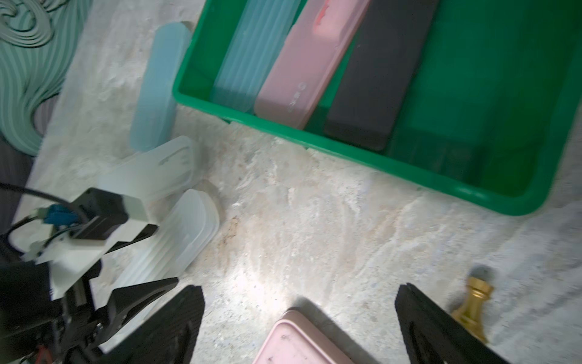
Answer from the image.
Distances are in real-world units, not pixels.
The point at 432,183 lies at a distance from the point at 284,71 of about 21.4 cm.
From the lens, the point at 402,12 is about 21.4 cm away.
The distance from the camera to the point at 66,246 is 17.5 cm.
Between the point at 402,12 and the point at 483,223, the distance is 21.0 cm.
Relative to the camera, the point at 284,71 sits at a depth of 26.9 cm.
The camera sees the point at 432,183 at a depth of 15.1 cm.
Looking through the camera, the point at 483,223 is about 18.5 cm away.
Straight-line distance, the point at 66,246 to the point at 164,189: 14.4 cm.
